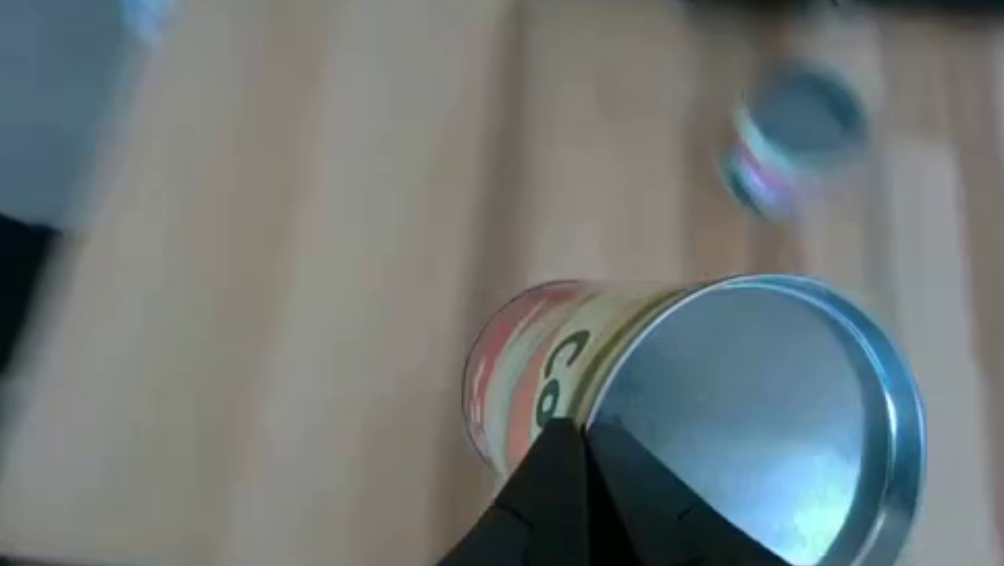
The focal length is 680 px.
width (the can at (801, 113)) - 5.7 centimeters
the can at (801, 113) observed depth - 36.2 centimeters
